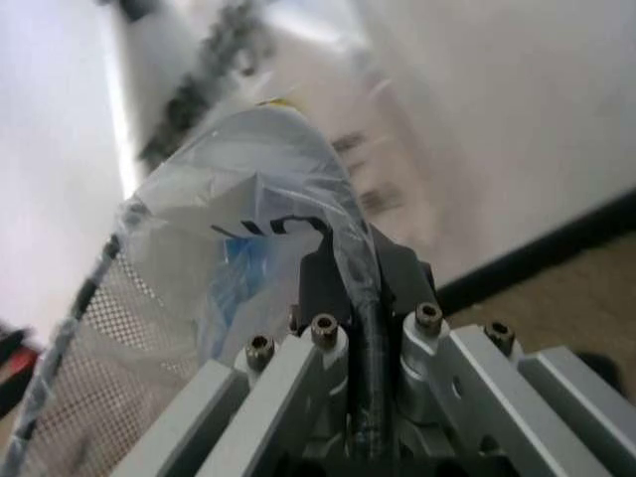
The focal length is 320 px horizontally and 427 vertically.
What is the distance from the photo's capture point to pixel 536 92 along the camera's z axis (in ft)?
1.129

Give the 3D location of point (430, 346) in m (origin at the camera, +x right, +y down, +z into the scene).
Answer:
(0.031, 0.021, 0.086)

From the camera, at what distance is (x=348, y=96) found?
0.305m

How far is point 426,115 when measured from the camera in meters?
0.369

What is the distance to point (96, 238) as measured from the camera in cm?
55.1

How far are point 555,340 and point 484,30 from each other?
30.7cm

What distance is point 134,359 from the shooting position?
20.6 centimetres

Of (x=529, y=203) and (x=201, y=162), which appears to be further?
(x=529, y=203)

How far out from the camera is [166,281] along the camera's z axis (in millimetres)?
205

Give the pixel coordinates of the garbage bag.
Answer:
[248,198]

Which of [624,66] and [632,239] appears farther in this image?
[632,239]

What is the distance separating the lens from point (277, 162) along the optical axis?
13.7cm

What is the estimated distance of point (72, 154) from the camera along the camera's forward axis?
463 mm

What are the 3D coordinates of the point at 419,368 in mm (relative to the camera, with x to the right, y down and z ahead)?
(29, 26, 89)

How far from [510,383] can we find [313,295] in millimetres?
55

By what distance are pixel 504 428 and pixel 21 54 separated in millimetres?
557

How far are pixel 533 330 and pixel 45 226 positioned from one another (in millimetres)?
781
